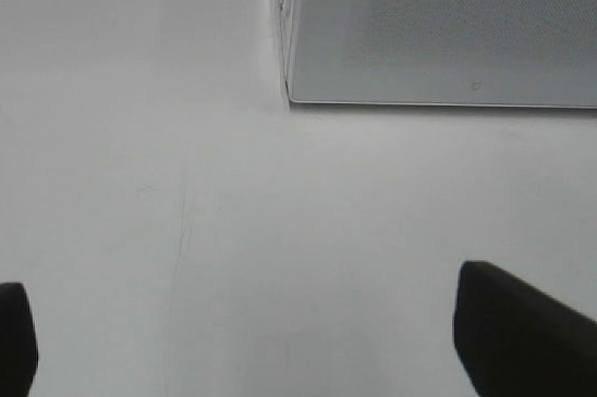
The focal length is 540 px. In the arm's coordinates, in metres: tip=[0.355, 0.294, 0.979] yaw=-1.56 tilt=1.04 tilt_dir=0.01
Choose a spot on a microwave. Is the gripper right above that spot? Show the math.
Microwave: at (474, 23)
Spot straight below the gripper: below the image
Gap right in the image ≈ 0.200 m
Gap up in the image ≈ 0.342 m
Image right, in the arm's axes = (cos(yaw), sin(yaw)) = (cos(-1.56), sin(-1.56)) = (0.011, -1.000)
Image up, in the arm's axes = (-sin(yaw), cos(yaw)) = (1.000, 0.011)
Move = gap right · image right + gap up · image up = 0.200 · (0.011, -1.000) + 0.342 · (1.000, 0.011) = (0.344, -0.196) m
Goal = tip + move = (0.355, 0.294) + (0.344, -0.196) = (0.699, 0.098) m
Distance to move = √(0.344² + (-0.196)²) = 0.396 m
Lined up (within 0.02 m)? 0.396 ≥ 0.02, so no
